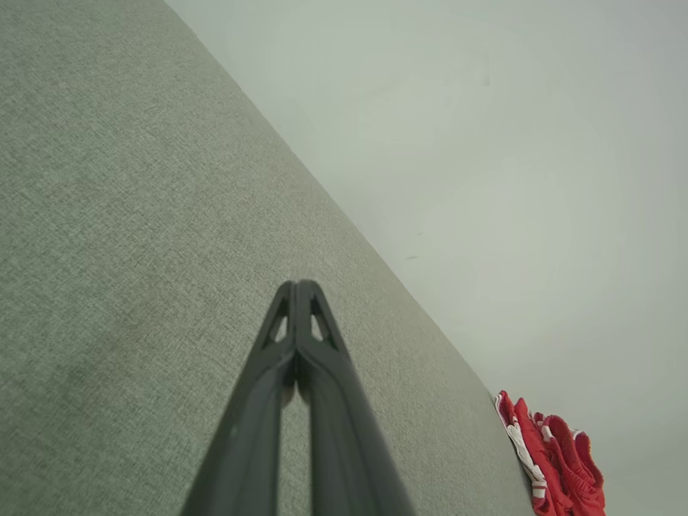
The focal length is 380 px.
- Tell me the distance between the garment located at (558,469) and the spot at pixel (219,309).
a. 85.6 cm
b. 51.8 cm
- b.
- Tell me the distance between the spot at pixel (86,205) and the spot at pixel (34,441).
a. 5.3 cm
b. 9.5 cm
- b.
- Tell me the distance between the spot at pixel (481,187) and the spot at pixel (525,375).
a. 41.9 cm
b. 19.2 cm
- a.
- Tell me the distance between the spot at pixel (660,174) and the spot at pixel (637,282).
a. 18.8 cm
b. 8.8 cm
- a.
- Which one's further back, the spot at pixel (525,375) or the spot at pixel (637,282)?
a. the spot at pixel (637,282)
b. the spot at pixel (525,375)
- b.
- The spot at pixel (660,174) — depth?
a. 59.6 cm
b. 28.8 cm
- a.
